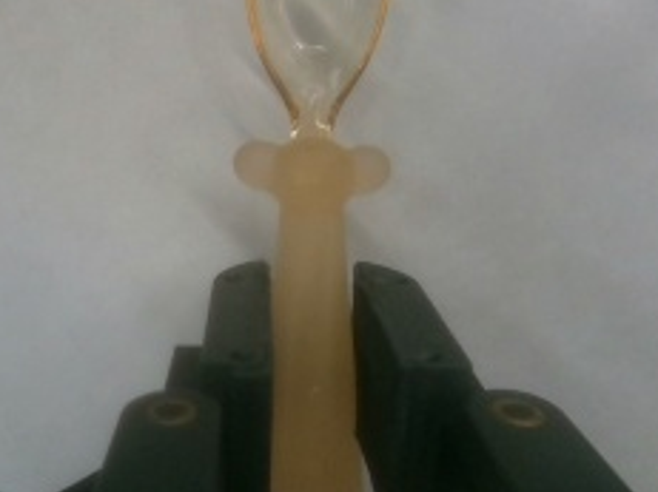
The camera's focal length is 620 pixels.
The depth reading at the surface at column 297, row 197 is 0.09 m.
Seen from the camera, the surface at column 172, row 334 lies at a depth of 0.12 m.
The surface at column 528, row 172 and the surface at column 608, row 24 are 0.04 m apart.
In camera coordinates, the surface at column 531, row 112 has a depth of 0.14 m.
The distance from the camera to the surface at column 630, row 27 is 0.15 m.
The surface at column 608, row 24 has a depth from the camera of 0.15 m.
